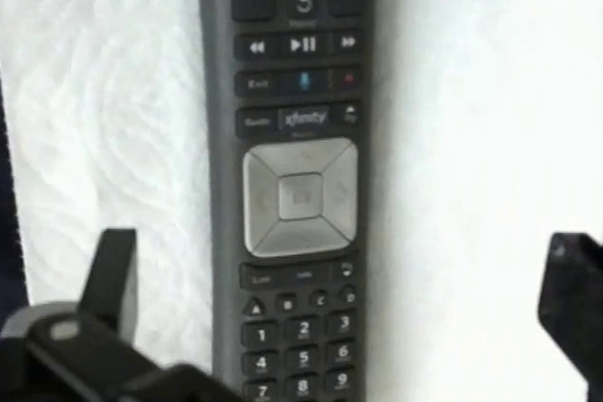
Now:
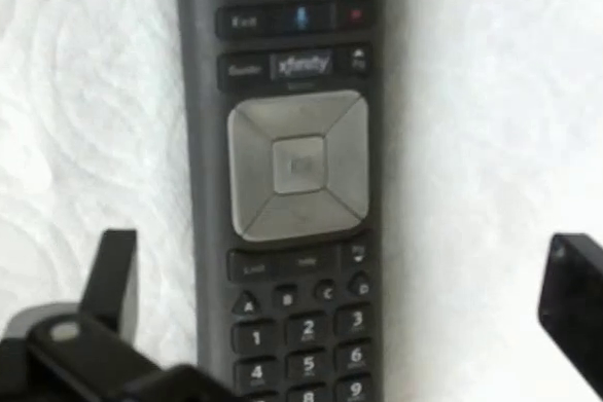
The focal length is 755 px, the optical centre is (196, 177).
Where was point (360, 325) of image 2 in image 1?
[347, 327]
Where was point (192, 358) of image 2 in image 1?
[208, 349]
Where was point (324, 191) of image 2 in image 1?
[320, 218]
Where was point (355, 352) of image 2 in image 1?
[342, 348]
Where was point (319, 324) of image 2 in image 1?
[313, 325]
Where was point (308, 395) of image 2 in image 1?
[302, 382]
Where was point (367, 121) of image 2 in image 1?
[357, 162]
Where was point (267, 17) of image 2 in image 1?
[276, 80]
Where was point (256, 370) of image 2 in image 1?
[261, 361]
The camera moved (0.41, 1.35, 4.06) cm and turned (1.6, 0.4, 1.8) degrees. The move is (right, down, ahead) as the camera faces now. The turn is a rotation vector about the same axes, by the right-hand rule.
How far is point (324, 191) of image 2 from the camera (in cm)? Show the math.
Same point in image 1: (320, 218)
Lens distortion: small
Corrected for the turn = (320, 218) rotated by (-1.6, -0.4, -1.8) degrees = (316, 235)
Parallax in y = 235 - 191 = 44 px
Pixels from centre = 235 - 177 = 58 px
Depth = (focal length * move down - pixels from centre * move ahead) / parallax = (755 * 1.35 - 58 * 4.06) / 44 = (1019.25 - 235.48) / 44 = 783.77 / 44 = 17.8 cm
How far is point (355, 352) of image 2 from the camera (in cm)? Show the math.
Same point in image 1: (342, 348)
Lens distortion: small
Corrected for the turn = (342, 348) rotated by (-1.6, -0.4, -1.8) degrees = (343, 365)
Parallax in y = 365 - 352 = 13 px
Pixels from centre = 365 - 177 = 188 px
Depth = (focal length * move down - pixels from centre * move ahead) / parallax = (755 * 1.35 - 188 * 4.06) / 13 = (1019.25 - 763.28) / 13 = 255.97 / 13 = 19.7 cm
